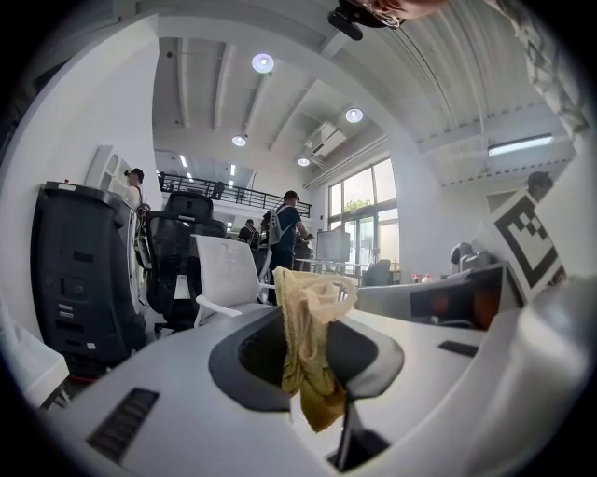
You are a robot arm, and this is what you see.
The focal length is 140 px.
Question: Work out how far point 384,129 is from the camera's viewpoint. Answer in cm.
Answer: 128.6 cm

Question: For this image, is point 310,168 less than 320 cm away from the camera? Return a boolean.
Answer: false

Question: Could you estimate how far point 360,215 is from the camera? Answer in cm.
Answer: 503.3 cm

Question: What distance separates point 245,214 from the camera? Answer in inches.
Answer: 222.1 in

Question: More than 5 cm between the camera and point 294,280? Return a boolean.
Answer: true

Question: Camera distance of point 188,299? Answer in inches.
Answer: 27.5 in

